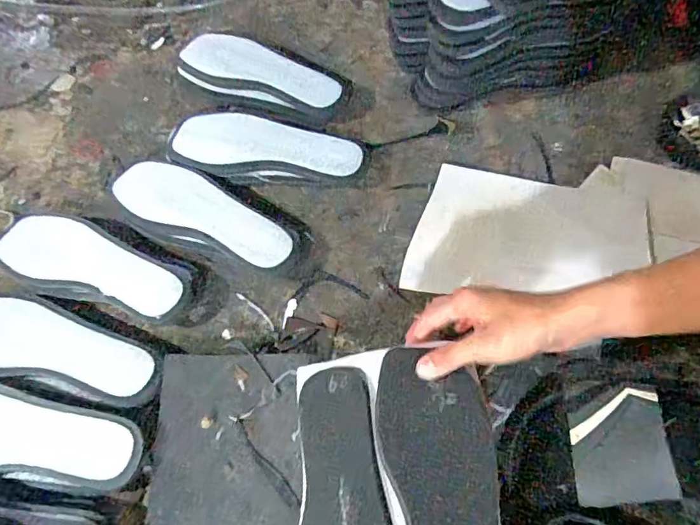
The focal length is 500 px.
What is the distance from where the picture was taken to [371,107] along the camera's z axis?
66.5cm

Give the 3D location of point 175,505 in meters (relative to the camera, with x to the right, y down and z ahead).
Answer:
(-0.166, 0.231, 0.475)

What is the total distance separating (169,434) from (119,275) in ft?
0.602

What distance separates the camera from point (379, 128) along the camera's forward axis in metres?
0.669

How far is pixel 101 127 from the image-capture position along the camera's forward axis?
0.678 metres

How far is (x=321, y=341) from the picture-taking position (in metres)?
0.540

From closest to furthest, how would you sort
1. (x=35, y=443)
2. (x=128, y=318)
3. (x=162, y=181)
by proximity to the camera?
(x=35, y=443)
(x=128, y=318)
(x=162, y=181)

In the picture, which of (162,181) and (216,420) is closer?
(216,420)

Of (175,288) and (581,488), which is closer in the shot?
(581,488)

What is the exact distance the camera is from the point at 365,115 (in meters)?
0.664

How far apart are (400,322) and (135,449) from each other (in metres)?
0.294

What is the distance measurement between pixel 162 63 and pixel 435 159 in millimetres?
421

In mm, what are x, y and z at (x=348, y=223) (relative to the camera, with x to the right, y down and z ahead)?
(-2, -47, 600)

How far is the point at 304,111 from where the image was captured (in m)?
0.662

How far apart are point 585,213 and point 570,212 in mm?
16

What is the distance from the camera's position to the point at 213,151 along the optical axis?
24.56 inches

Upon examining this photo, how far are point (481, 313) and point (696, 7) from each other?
496mm

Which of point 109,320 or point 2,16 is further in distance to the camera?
point 2,16

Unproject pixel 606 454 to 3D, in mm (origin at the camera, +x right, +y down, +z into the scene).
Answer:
(222, 166, 434)

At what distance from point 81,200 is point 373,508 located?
510 millimetres

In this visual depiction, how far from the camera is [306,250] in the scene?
23.08 inches

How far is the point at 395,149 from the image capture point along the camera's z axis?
2.086 feet

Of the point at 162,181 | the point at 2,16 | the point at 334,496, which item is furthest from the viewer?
the point at 2,16
